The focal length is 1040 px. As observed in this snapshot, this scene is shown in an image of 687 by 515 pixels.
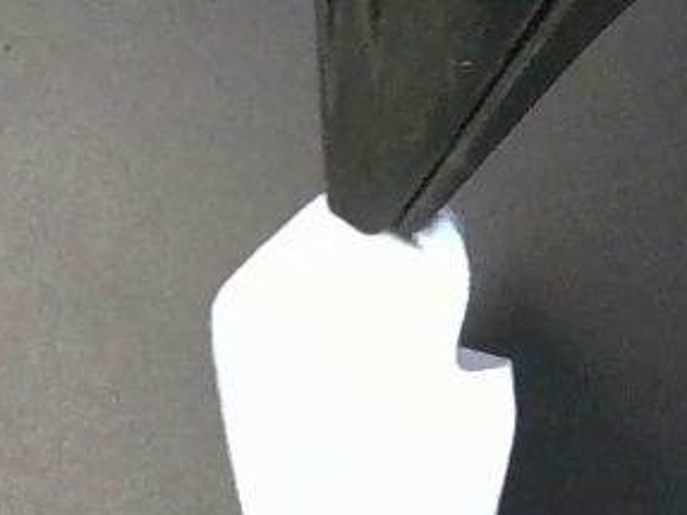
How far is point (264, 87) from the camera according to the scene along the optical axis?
0.287 m

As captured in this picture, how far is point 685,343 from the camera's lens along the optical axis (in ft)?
0.868

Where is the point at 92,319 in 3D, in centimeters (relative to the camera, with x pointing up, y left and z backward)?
(-1.6, 6.5, -27.6)

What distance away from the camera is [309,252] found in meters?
0.146

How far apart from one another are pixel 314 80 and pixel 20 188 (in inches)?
3.34

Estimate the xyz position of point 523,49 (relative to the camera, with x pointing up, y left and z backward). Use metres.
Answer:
(0.022, -0.019, -0.110)

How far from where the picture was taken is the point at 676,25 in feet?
0.928

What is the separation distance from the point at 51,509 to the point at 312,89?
0.129 metres

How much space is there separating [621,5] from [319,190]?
17.5 centimetres

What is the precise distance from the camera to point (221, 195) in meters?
0.281

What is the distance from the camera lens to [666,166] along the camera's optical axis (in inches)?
10.82

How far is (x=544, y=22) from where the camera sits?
4.18 inches

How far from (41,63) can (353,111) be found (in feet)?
0.620

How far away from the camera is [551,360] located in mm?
266

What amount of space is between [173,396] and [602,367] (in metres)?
0.111

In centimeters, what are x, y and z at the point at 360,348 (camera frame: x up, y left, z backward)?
(-1.2, -0.2, -13.6)

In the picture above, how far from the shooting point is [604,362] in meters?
0.265

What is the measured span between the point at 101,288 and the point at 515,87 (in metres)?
0.185
